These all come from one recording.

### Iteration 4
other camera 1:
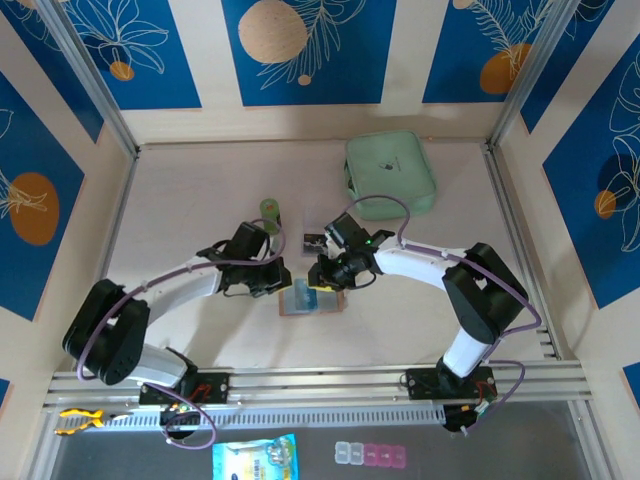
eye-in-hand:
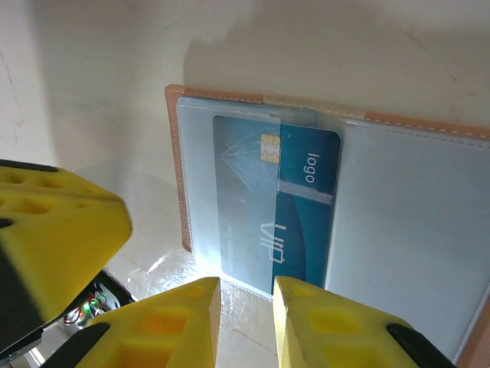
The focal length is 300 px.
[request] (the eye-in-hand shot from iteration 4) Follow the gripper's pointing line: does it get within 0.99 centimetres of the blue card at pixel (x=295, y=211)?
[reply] no

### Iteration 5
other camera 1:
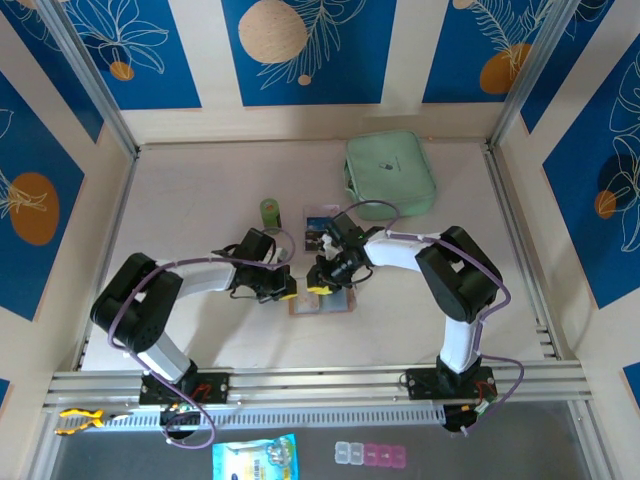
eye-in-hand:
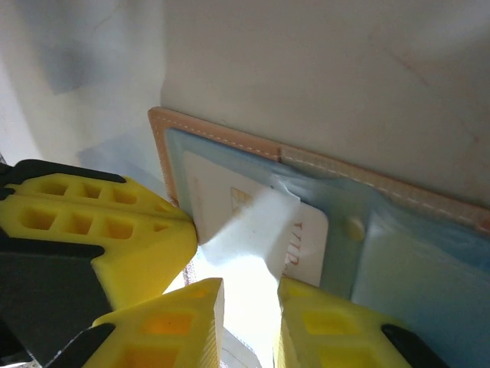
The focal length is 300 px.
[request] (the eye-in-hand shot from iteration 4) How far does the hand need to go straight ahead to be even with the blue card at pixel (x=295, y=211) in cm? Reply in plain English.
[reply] 3.3 centimetres in the pointing direction.
